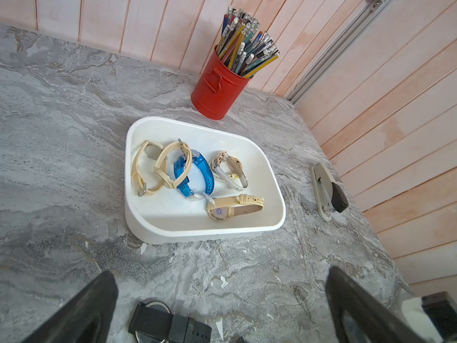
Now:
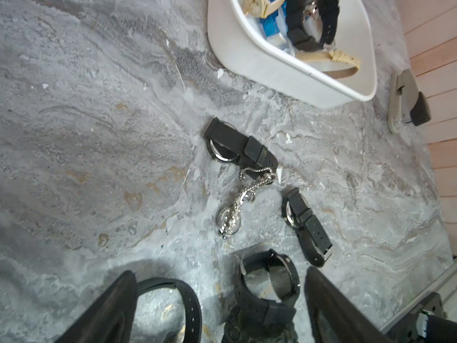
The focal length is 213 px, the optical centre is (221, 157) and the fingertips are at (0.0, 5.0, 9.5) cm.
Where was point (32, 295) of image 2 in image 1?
out of view
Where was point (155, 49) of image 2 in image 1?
[73, 257]
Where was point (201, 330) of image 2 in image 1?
out of view
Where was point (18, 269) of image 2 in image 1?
out of view
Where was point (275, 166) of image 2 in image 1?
[207, 333]
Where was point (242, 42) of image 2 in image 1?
[149, 234]
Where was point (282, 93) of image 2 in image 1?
[208, 240]
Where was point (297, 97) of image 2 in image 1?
[223, 238]
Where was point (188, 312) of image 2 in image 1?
out of view
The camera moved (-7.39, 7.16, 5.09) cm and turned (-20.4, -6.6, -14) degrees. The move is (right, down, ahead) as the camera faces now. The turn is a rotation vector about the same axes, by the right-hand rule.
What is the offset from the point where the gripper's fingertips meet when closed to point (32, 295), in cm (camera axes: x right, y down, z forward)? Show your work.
In image 1: out of view, so can't triangulate
Depth by eye ≈ 13.5 cm
Right of the camera ≈ -12.0 cm
Down from the camera ≈ 8.2 cm
From the fingertips = (right, down, depth) - fingertips = (-12.0, 8.2, 13.5) - (0.0, 5.0, 9.5) = (-12.0, 3.2, 4.0) cm
If I closed now, would that point be between the fingertips? no
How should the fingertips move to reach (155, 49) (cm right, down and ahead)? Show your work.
In image 1: (73, 257)
Lens distortion: small, but non-square pixels can throw off triangulation
Depth by eye ≈ 20.4 cm
Right of the camera ≈ -6.3 cm
Down from the camera ≈ -9.6 cm
From the fingertips = (right, down, depth) - fingertips = (-6.3, -9.6, 20.4) - (0.0, 5.0, 9.5) = (-6.3, -14.6, 10.9) cm
If I closed now, would that point be between the fingertips? no
